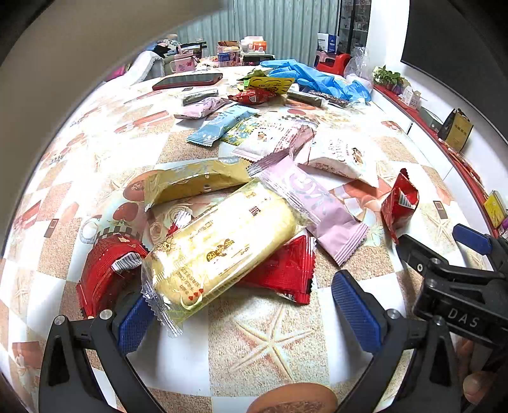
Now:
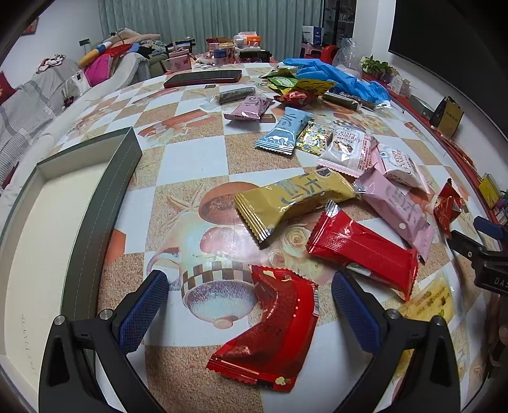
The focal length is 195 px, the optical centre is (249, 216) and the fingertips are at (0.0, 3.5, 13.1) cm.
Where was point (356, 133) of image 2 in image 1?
[285, 123]
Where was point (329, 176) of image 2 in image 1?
[235, 164]
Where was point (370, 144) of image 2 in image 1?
[296, 133]
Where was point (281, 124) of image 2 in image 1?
[215, 120]
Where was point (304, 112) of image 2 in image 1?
[249, 108]
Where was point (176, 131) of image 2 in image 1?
[139, 129]
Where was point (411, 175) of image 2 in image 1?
[345, 163]
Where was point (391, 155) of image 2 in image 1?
[326, 143]
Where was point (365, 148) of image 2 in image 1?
[287, 136]
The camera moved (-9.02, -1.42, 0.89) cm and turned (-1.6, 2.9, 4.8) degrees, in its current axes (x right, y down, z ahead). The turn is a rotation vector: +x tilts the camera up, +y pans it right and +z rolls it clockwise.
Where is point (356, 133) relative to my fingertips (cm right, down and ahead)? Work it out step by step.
Same point in image 1: (285, 123)
Lens distortion: too large to triangulate
Estimated depth ≈ 16.2 cm
Right of the camera ≈ 10.8 cm
Down from the camera ≈ -8.4 cm
From the fingertips = (right, down, depth) - fingertips = (10.8, -8.4, 16.2) - (0.0, 3.5, 13.1) = (10.8, -11.9, 3.1) cm
Is that point where the fingertips would close? no
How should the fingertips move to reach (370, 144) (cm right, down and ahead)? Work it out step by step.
Same point in image 1: (296, 133)
Lens distortion: too large to triangulate
Estimated depth ≈ 15.3 cm
Right of the camera ≈ 11.7 cm
Down from the camera ≈ -7.0 cm
From the fingertips = (right, down, depth) - fingertips = (11.7, -7.0, 15.3) - (0.0, 3.5, 13.1) = (11.7, -10.5, 2.2) cm
Is that point where the fingertips would close? no
